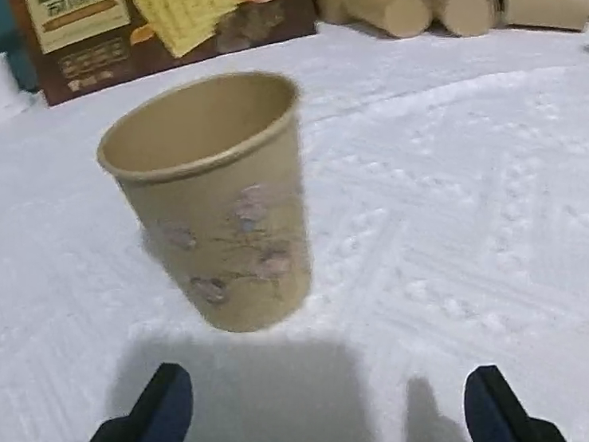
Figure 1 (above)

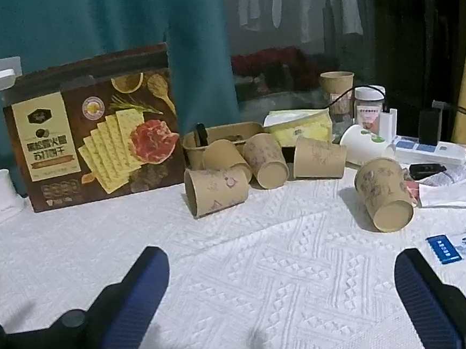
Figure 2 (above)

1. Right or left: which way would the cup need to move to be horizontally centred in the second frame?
left
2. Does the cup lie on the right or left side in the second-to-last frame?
left
